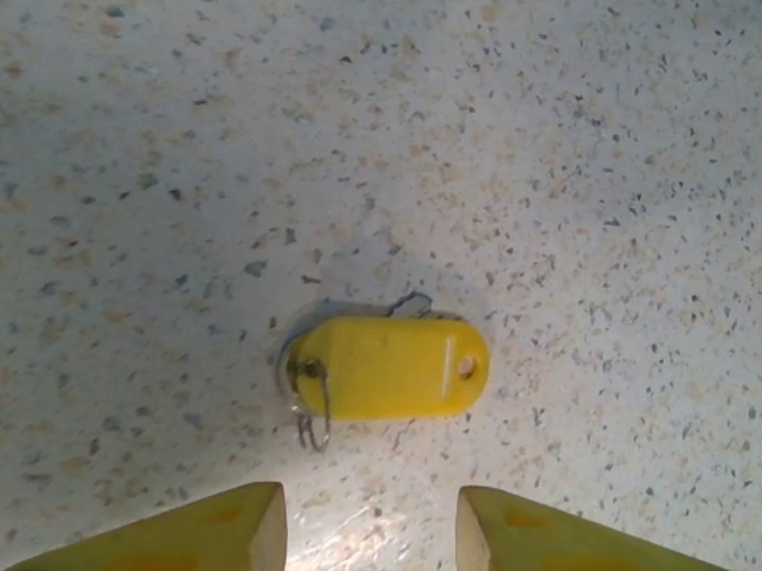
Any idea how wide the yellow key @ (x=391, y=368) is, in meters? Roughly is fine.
about 0.02 meters
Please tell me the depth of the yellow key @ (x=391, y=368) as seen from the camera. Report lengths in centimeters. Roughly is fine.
about 13 centimeters
